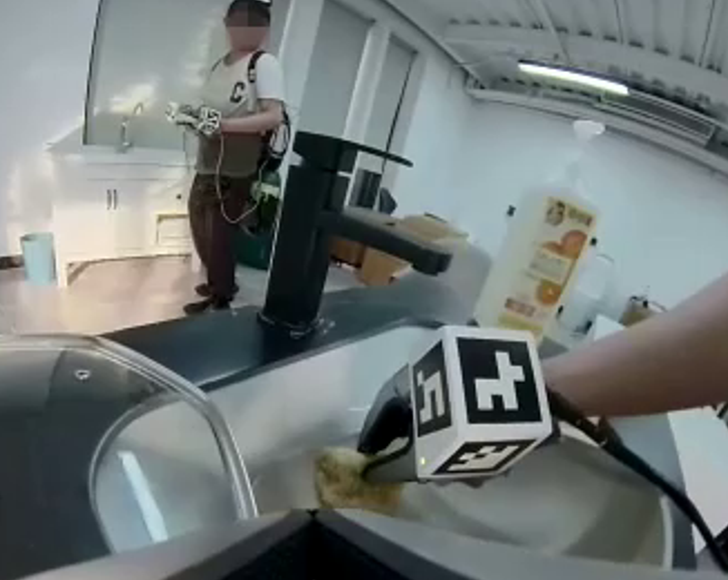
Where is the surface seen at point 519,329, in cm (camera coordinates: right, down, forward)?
(21.1, 4.9, 45.0)

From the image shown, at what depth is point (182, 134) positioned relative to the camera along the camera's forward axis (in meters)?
2.247

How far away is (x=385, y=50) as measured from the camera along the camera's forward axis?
10.588ft

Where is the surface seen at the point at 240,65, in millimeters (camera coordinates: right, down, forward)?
(-512, -1030, 1342)

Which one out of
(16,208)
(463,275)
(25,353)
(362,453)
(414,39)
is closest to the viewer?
(25,353)

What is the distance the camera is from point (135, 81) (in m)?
1.849

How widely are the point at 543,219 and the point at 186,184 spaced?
210.4cm

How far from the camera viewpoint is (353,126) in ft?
11.280

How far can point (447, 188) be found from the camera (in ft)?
16.269

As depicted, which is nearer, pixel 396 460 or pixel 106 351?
pixel 106 351

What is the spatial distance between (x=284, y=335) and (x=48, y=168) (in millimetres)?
2408

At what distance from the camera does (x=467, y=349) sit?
0.179 metres

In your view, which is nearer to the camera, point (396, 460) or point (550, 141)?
point (396, 460)

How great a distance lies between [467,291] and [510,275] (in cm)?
80.5

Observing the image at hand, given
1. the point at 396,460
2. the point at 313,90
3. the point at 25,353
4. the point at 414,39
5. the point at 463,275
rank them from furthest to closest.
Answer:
the point at 414,39 → the point at 313,90 → the point at 463,275 → the point at 396,460 → the point at 25,353

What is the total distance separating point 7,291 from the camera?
1288 mm

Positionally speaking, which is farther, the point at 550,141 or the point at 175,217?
the point at 550,141

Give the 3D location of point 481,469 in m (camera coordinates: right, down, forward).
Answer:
(0.076, 0.108, 0.190)

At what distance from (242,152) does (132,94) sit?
50.44 inches

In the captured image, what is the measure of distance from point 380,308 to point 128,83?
8.376 ft

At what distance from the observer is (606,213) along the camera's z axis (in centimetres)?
380.0

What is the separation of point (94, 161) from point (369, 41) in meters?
2.914

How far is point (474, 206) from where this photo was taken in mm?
4687
